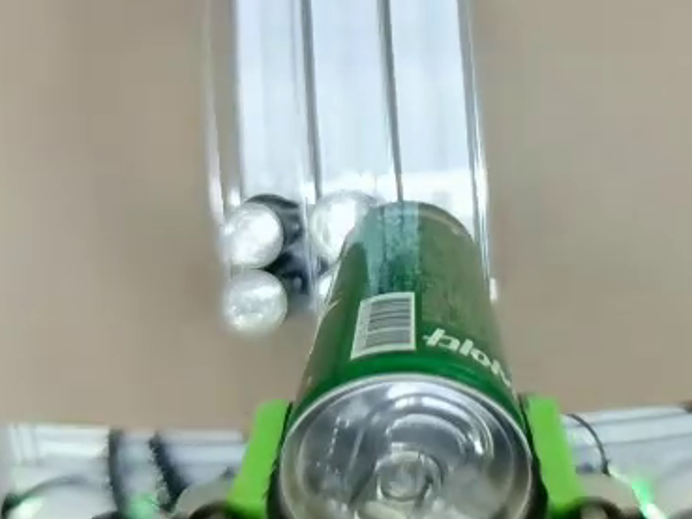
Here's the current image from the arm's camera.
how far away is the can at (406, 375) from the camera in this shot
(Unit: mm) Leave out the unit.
113
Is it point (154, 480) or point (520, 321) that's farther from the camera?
point (154, 480)
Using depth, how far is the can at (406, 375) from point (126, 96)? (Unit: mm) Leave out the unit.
624
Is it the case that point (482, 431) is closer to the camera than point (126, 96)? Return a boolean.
true
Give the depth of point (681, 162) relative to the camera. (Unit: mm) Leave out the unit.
597
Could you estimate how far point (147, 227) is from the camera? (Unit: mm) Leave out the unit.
671
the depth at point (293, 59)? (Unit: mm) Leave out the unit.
628
